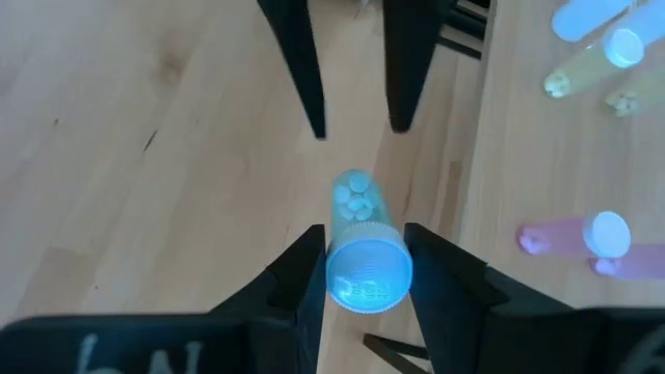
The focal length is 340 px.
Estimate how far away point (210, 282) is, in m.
0.334
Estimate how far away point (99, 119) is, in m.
0.345
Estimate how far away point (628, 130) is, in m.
0.297
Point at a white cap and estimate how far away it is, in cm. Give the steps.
Location: (606, 226)
Opposite edges: (584, 234), (630, 234)
Size in the image = 630 - 584 = 46 px
Physical size ≈ 2.6 cm
Distance = focal length · physical size / size in the image = 340 · 2.6 / 46 = 19.2 cm
